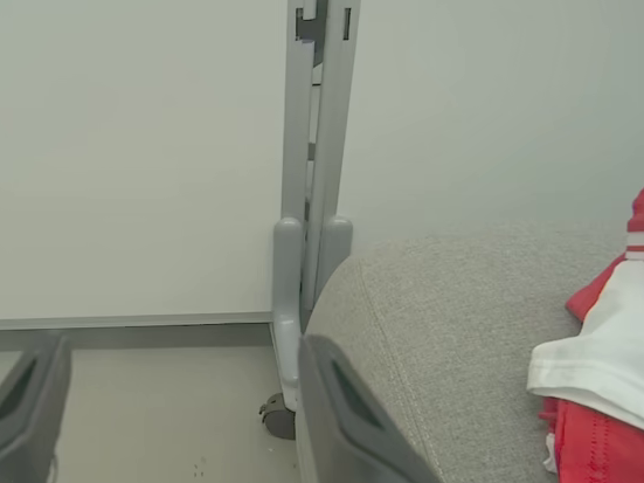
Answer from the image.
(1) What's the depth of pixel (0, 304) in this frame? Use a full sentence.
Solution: Pixel (0, 304) sits 31.8 inches from the camera.
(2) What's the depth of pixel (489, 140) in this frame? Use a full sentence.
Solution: Pixel (489, 140) sits 32.8 inches from the camera.
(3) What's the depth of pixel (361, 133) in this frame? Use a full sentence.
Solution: Pixel (361, 133) sits 31.4 inches from the camera.
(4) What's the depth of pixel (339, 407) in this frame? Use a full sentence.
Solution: Pixel (339, 407) sits 3.7 inches from the camera.
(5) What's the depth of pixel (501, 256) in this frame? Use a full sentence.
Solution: Pixel (501, 256) sits 20.0 inches from the camera.
